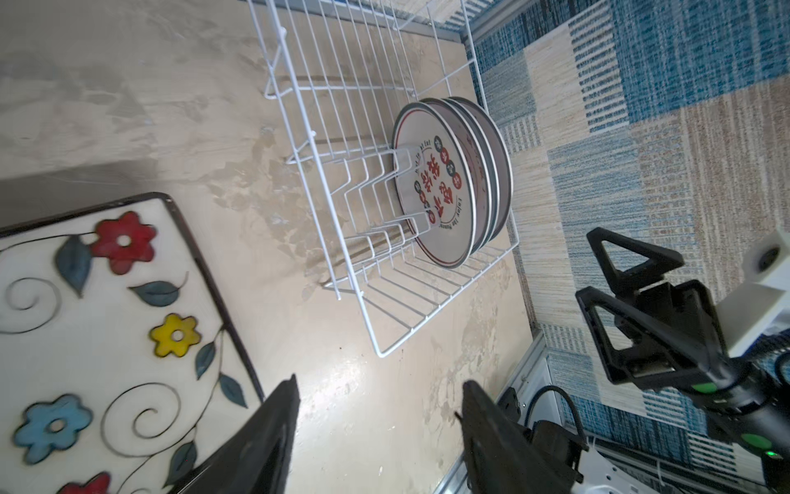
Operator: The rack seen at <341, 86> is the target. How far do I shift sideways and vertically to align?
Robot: 0.058 meters to the left, 0.093 meters up
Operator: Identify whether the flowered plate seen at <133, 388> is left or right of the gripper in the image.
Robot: Left
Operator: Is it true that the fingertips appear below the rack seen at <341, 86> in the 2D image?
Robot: Yes
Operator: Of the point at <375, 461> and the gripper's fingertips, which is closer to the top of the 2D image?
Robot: The gripper's fingertips
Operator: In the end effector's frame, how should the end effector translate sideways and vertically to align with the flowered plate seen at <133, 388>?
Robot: 0.191 meters to the left, 0.103 meters down
